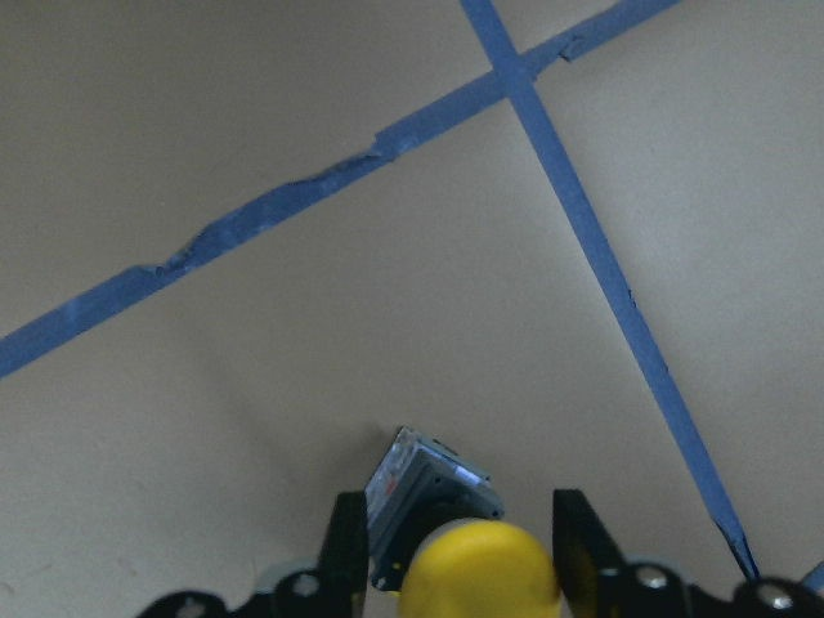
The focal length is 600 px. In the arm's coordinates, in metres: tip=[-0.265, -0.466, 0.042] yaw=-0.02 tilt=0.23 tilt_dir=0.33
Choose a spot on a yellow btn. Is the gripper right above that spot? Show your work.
Yellow btn: pixel (479, 574)
Where the gripper would land: (458, 524)
Gap right in the image: about -0.002 m
Gap up in the image: about -0.001 m
Image right, in the arm's axes = (cos(yaw), sin(yaw)) = (cos(-0.02), sin(-0.02)) = (1.000, -0.020)
Image up, in the arm's axes = (-sin(yaw), cos(yaw)) = (0.020, 1.000)
Move = gap right * image right + gap up * image up = -0.002 * (1.000, -0.020) + (-0.001) * (0.020, 1.000) = (-0.002, -0.001) m
New position = tip + move = (-0.265, -0.466) + (-0.002, -0.001) = (-0.267, -0.467) m
Distance to move = sqrt((-0.002)^2 + (-0.001)^2) = 0.002 m
Lined up (within 0.02 m)? 0.002 < 0.02, so yes
